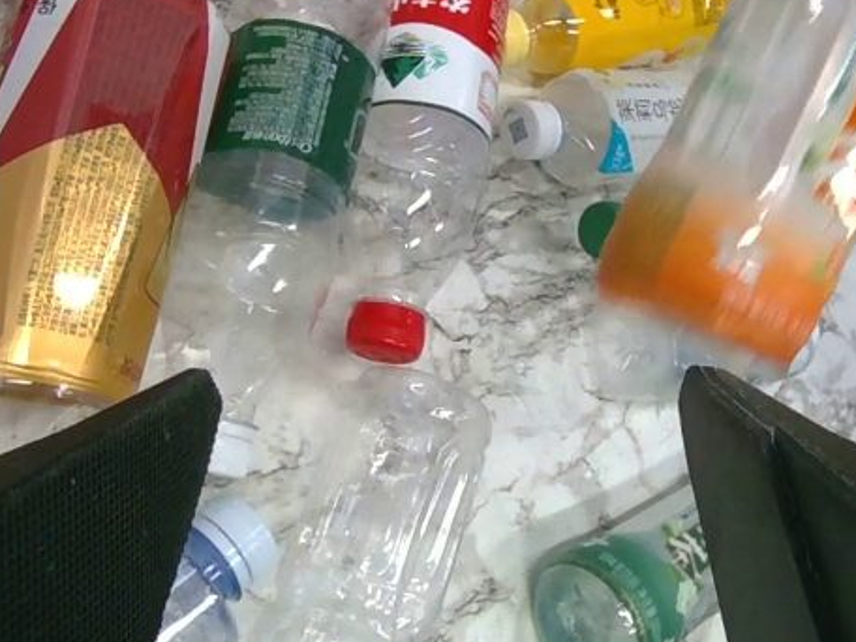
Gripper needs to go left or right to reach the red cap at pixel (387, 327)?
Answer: Left, as far as I can tell.
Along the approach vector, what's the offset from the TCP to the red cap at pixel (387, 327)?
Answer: Close to 4.5 inches.
